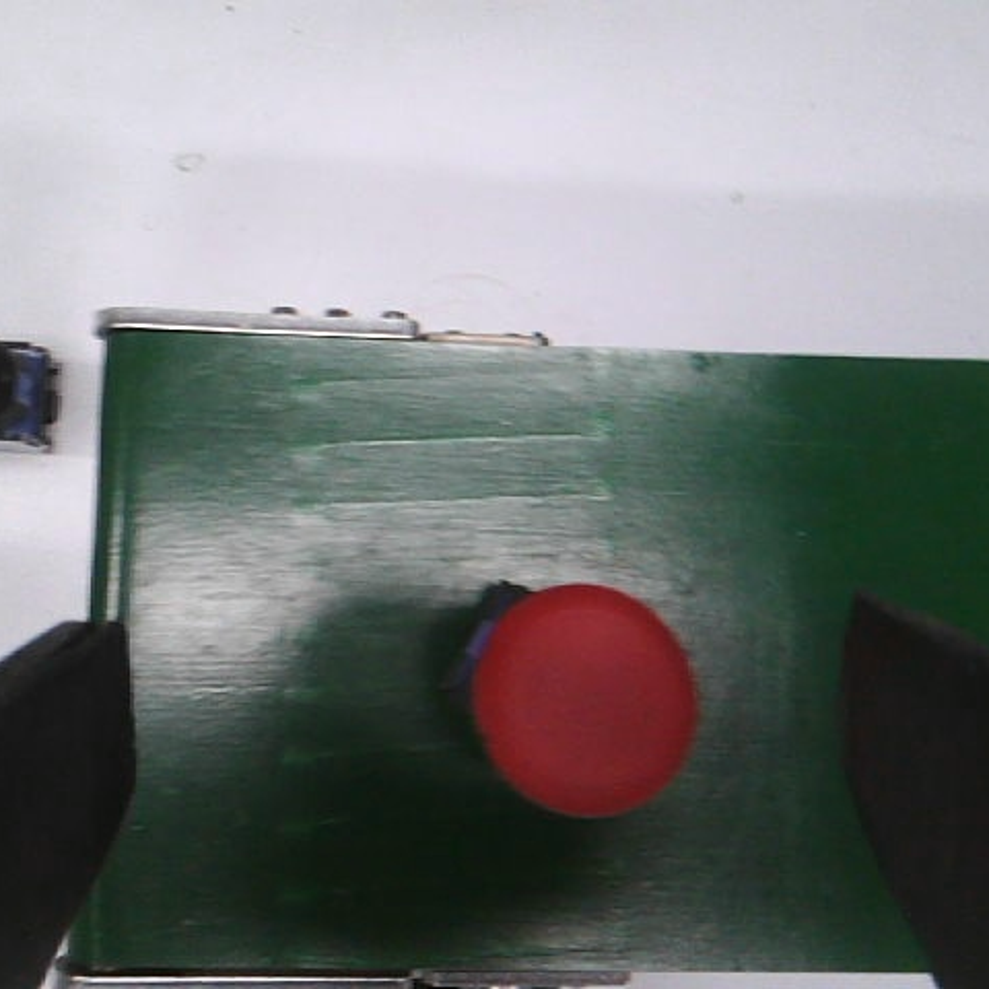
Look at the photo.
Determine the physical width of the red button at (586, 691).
3.6 centimeters.
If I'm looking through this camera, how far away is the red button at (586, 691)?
16.2 centimeters.
